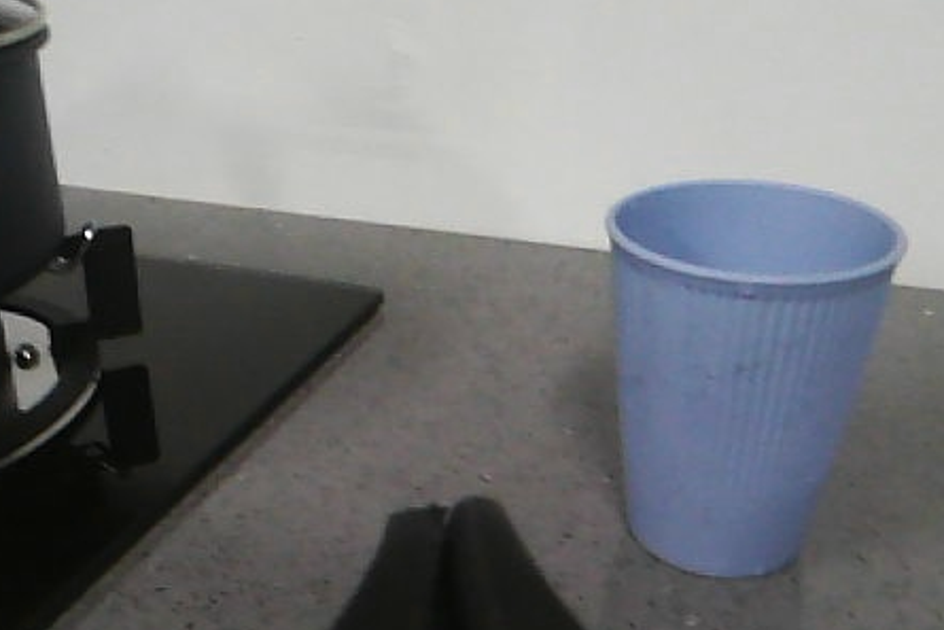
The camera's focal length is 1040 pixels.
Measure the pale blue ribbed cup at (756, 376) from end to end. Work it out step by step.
Physical size: about 12.2 cm
Edge pixels: (756, 181), (756, 573)
Size in the image = 573 - 181 = 392 px
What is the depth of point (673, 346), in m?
0.282
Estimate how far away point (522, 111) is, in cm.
56.0
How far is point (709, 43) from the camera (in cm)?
51.5
